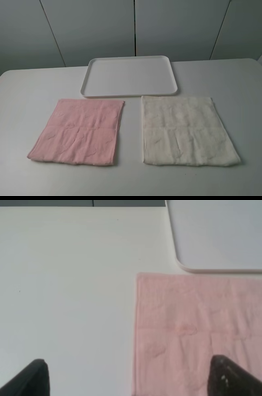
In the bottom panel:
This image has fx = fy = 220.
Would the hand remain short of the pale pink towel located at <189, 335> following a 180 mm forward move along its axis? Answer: no
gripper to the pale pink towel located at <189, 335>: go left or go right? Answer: right
